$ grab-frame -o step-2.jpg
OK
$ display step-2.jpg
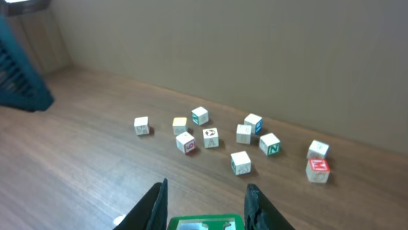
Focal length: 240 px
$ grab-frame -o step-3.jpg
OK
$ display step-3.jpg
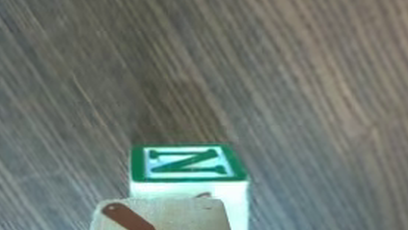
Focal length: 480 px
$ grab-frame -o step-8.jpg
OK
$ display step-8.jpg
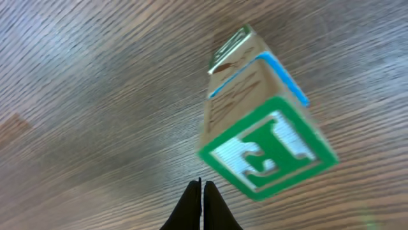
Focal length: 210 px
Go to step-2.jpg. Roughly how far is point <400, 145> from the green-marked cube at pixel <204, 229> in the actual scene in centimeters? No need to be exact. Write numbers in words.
fifty-five centimetres
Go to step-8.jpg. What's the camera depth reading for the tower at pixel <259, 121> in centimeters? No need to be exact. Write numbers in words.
five centimetres
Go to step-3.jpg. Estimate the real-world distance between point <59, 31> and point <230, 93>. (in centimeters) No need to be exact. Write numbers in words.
five centimetres
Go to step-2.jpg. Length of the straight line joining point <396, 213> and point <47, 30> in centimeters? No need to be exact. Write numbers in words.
one hundred twelve centimetres
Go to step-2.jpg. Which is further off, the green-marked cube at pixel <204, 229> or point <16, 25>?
point <16, 25>
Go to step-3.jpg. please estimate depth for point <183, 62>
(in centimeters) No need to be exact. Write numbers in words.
fourteen centimetres
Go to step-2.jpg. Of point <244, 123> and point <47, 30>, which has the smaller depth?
point <244, 123>
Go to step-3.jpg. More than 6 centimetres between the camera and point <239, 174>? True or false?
true
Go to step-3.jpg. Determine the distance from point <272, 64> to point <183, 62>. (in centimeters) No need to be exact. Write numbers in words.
three centimetres
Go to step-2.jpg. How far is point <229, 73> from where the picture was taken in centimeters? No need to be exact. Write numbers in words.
sixty centimetres
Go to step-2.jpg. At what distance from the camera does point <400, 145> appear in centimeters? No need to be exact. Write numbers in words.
forty-seven centimetres
